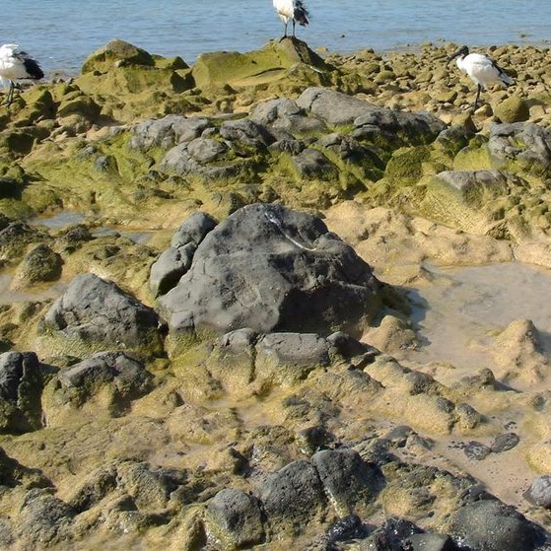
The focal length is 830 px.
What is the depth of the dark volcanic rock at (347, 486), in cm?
344.7
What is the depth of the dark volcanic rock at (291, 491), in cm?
334.4
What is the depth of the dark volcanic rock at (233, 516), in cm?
322.7
